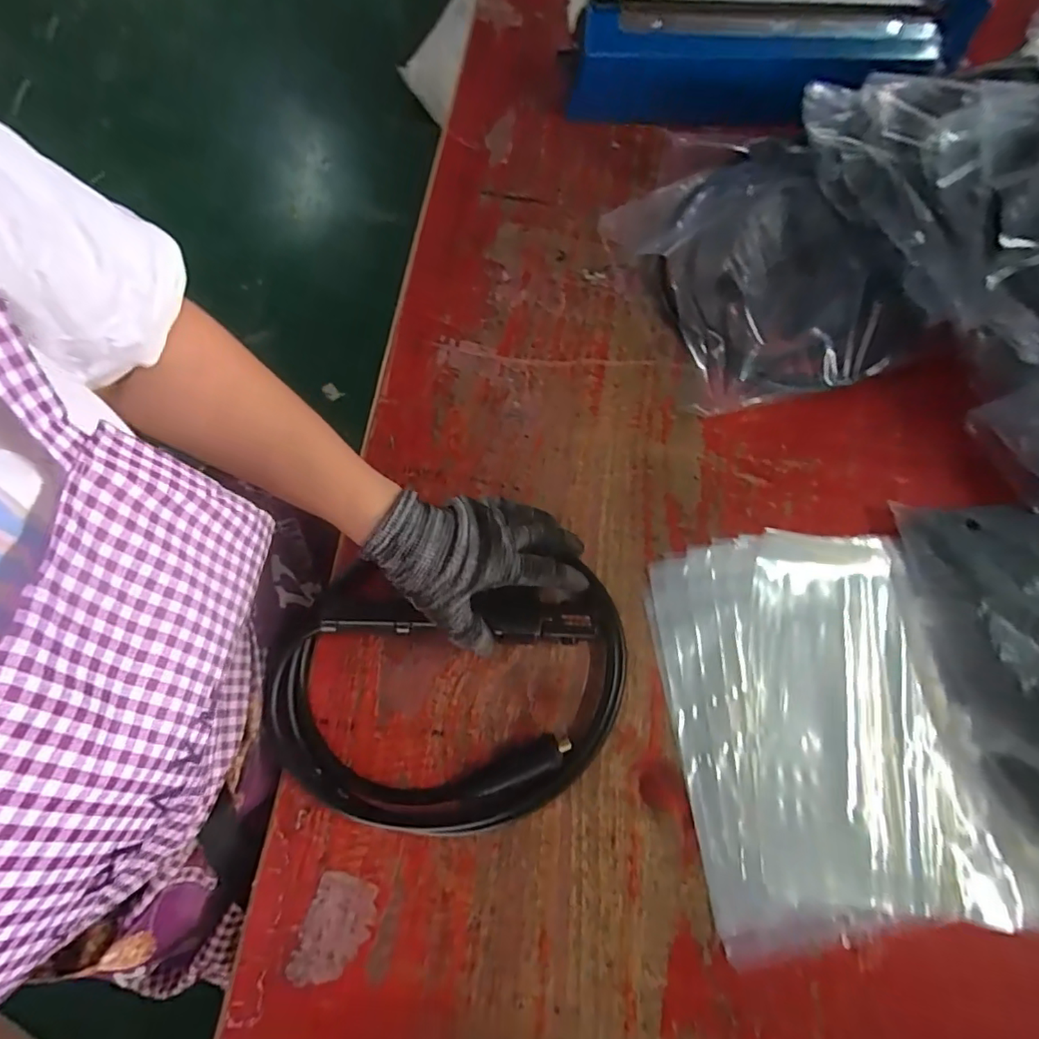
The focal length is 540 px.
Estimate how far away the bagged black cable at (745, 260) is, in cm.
49.6
